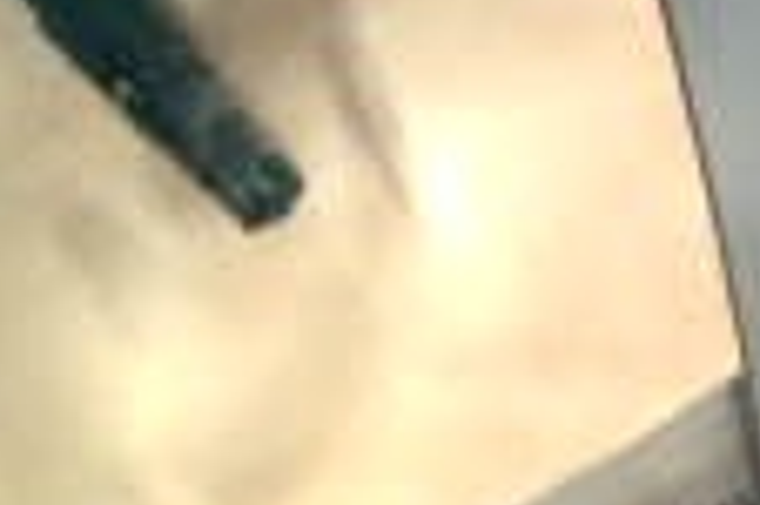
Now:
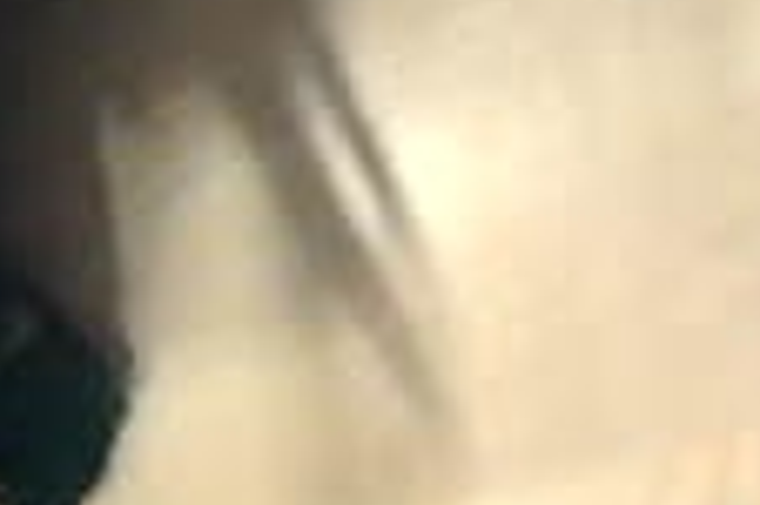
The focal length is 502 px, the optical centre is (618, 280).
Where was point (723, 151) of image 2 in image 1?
[505, 162]
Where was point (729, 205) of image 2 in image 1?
[512, 189]
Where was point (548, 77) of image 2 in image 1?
[414, 133]
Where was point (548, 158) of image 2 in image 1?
[415, 165]
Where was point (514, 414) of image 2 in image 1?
[402, 278]
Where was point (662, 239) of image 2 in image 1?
[473, 203]
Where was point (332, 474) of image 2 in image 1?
[320, 294]
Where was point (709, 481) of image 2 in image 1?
[526, 352]
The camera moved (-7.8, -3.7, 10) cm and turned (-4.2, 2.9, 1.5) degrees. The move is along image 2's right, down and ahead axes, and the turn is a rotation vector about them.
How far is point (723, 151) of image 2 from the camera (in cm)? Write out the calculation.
Same point in image 1: (505, 162)
Lens distortion: small
Corrected for the turn = (505, 162) rotated by (4.2, -2.9, -1.5) degrees = (472, 124)
Parallax in x = 472 - 723 = -251 px
Pixels from centre = 472 - 618 = -146 px
Depth = (focal length * move right - pixels from centre * move ahead) / parallax = (502 * (-7.8) - (-146) * 10) / (-251) = (-3915.6 - (-1460)) / (-251) = -2455.6 / (-251) = 9.8 cm
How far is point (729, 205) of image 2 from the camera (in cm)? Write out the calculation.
Same point in image 1: (512, 189)
Lens distortion: small
Corrected for the turn = (512, 189) rotated by (4.2, -2.9, -1.5) degrees = (480, 152)
Parallax in x = 480 - 729 = -249 px
Pixels from centre = 480 - 618 = -138 px
Depth = (focal length * move right - pixels from centre * move ahead) / parallax = (502 * (-7.8) - (-138) * 10) / (-249) = (-3915.6 - (-1380)) / (-249) = -2535.6 / (-249) = 10.2 cm
